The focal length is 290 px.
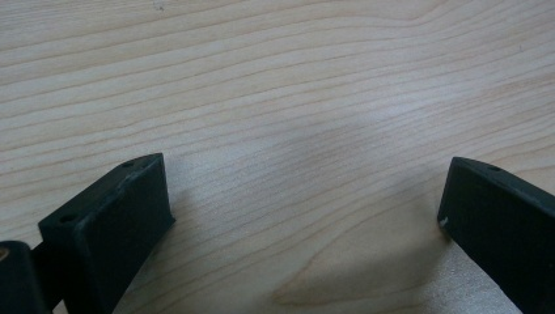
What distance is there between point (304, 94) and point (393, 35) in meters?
0.055

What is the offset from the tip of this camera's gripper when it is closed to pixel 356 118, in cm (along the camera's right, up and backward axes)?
(2.2, 2.3, 0.0)

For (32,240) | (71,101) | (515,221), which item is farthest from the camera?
(71,101)

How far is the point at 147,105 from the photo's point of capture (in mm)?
115

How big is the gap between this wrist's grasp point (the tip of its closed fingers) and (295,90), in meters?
0.036

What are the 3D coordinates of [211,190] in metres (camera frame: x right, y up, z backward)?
(-0.023, -0.012, -0.101)

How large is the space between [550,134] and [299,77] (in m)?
0.102

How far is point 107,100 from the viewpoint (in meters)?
0.116

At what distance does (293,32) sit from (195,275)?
111 mm

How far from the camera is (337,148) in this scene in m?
0.108

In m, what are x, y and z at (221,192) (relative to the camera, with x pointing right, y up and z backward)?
(-0.020, -0.013, -0.100)

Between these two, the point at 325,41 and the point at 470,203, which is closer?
the point at 470,203

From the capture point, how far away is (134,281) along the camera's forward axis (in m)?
0.088

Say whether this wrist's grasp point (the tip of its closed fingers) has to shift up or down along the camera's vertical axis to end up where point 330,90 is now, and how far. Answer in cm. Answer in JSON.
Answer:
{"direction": "up", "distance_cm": 3.5}

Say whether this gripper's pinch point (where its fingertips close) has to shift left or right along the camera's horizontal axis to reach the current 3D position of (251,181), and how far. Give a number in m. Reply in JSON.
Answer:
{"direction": "left", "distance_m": 0.019}

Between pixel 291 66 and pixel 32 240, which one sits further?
pixel 291 66

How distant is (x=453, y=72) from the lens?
0.124 meters

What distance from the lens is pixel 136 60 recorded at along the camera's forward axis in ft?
0.411

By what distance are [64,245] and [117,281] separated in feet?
0.051

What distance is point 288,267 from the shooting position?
0.296 ft

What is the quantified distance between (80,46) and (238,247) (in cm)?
11.7

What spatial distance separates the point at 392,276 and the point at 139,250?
0.075 m

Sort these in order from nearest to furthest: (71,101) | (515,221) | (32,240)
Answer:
(515,221) → (32,240) → (71,101)

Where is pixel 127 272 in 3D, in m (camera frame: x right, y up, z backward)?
(-0.036, -0.028, -0.067)

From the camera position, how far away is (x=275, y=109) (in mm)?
115

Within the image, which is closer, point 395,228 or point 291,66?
point 395,228

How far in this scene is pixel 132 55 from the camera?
12.6 cm
